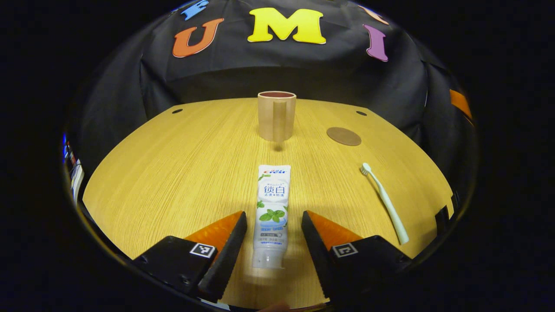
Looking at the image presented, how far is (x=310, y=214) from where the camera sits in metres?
0.136

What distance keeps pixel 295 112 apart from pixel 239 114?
18.2 centimetres

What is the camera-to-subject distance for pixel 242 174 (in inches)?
8.34

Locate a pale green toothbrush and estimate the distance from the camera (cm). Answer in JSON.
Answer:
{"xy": [386, 200], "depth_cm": 15.6}

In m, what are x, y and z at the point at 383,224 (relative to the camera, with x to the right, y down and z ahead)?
(0.159, 0.109, 0.135)

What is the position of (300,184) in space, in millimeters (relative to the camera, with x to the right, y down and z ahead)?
(36, 41, 200)

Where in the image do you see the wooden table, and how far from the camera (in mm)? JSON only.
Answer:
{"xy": [182, 173], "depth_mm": 205}

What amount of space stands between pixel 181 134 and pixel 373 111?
2.816ft

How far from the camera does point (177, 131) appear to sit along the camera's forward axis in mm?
323

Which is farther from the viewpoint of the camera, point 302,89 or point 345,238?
point 302,89

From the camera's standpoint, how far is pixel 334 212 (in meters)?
0.161

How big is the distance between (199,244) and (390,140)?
19.94 inches

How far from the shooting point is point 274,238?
0.122 meters

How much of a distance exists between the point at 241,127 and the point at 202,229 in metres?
0.294

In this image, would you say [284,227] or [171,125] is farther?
[171,125]

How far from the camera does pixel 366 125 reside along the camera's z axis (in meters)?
0.393

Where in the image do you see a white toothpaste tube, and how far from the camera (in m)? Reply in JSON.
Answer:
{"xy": [272, 212], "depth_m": 0.144}

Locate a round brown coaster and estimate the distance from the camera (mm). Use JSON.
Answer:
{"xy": [343, 135], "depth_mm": 317}

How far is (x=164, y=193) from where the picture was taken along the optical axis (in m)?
0.166

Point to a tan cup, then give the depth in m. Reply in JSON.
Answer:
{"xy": [276, 115], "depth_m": 0.223}

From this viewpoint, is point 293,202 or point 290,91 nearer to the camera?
point 293,202

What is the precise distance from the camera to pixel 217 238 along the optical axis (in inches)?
3.55
